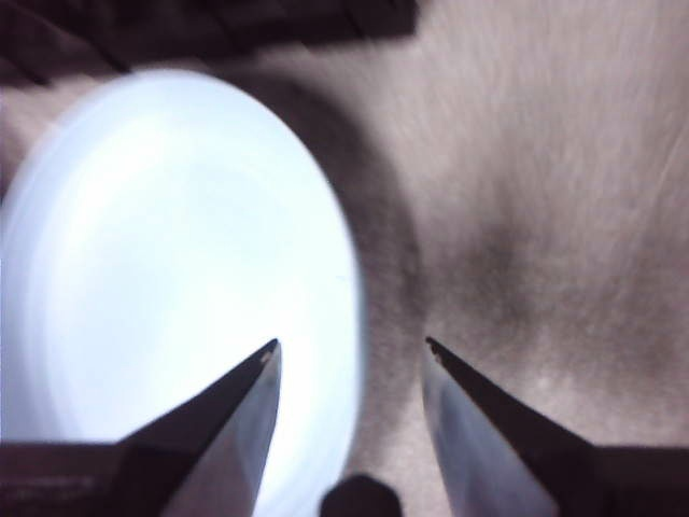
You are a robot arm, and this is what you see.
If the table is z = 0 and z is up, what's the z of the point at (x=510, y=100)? 0.0 cm
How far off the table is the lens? 16.0 cm
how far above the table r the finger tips 4.0 cm
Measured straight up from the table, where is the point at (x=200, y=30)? 2.3 cm
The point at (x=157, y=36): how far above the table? 2.2 cm
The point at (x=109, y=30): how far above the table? 2.4 cm
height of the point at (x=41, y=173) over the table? 2.1 cm
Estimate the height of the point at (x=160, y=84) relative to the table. 1.9 cm
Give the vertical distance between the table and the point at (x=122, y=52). 2.2 cm
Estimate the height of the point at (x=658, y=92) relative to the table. 0.0 cm
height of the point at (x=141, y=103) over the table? 1.7 cm
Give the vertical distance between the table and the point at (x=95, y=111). 2.0 cm
